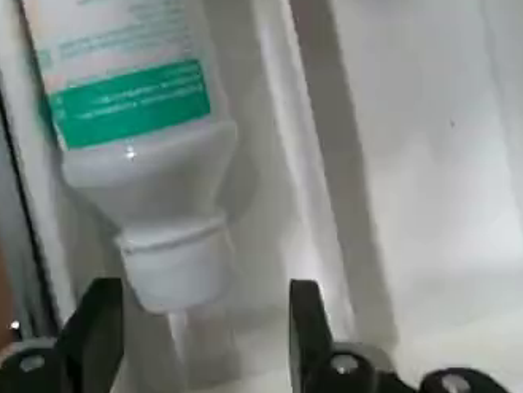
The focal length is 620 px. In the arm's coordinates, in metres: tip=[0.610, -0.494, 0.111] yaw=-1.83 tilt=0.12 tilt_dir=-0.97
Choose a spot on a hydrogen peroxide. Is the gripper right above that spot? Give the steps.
Hydrogen peroxide: pixel (124, 77)
Where the gripper would land: (205, 309)
Error right in the image ~ -0.018 m
Error up in the image ~ 0.058 m
Image right, in the arm's axes = (cos(yaw), sin(yaw)) = (cos(-1.83), sin(-1.83)) = (-0.256, -0.967)
Image up, in the arm's axes = (-sin(yaw), cos(yaw)) = (0.967, -0.256)
Move = error right * image right + error up * image up = -0.018 * (-0.256, -0.967) + 0.058 * (0.967, -0.256) = (0.061, 0.003) m
New position = tip + move = (0.610, -0.494) + (0.061, 0.003) = (0.671, -0.491) m
Length of the move = sqrt(0.061**2 + 0.003**2) = 0.061 m
Lined up (within 0.02 m)? 0.061 >= 0.02, so no
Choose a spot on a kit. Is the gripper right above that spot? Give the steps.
Kit: pixel (426, 37)
Where the gripper would land: (205, 309)
Error right in the image ~ 0.067 m
Error up in the image ~ 0.071 m
Image right, in the arm's axes = (cos(yaw), sin(yaw)) = (cos(-1.83), sin(-1.83)) = (-0.256, -0.967)
Image up, in the arm's axes = (-sin(yaw), cos(yaw)) = (0.967, -0.256)
Move = error right * image right + error up * image up = 0.067 * (-0.256, -0.967) + 0.071 * (0.967, -0.256) = (0.052, -0.083) m
New position = tip + move = (0.610, -0.494) + (0.052, -0.083) = (0.662, -0.577) m
Length of the move = sqrt(0.052**2 + (-0.083)**2) = 0.098 m
Lined up (within 0.02 m)? 0.098 >= 0.02, so no
